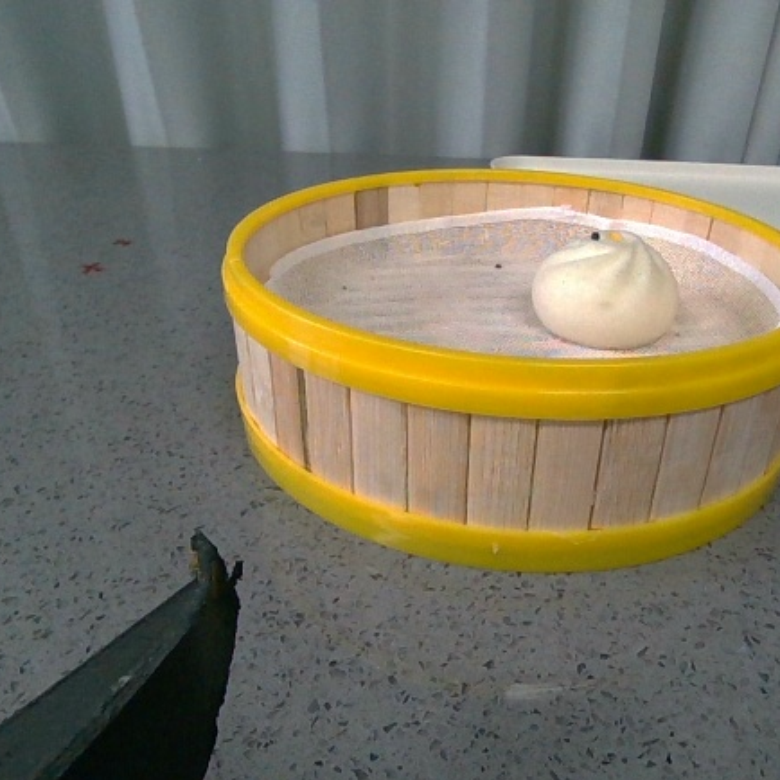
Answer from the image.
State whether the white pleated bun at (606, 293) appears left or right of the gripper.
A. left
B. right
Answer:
B
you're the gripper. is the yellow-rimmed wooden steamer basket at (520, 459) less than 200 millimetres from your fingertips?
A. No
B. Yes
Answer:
B
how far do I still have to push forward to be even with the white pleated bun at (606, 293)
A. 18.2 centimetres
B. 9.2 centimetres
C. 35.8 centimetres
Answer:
A
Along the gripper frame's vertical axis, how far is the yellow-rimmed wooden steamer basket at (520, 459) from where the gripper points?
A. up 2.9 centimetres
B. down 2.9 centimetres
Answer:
B
